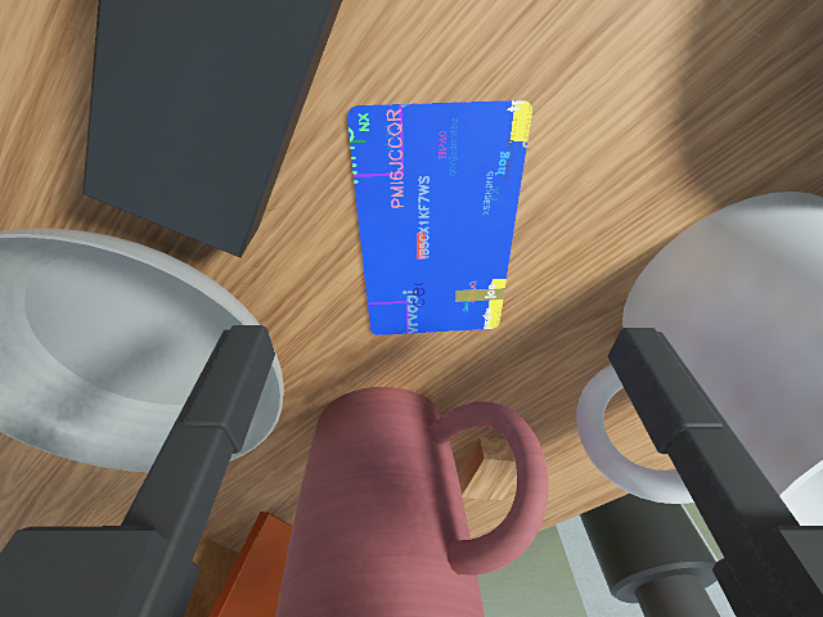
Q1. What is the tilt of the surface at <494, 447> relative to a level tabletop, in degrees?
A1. 90 degrees

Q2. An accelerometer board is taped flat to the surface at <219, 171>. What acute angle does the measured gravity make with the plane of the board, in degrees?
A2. 90 degrees

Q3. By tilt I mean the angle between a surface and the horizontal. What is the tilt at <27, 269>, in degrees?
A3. 37 degrees

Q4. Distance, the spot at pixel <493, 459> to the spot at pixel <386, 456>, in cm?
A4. 7.7 centimeters

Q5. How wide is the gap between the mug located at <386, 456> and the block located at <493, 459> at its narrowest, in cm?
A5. 2.0 centimeters

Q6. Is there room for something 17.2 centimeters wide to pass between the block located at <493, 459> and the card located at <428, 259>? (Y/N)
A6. N

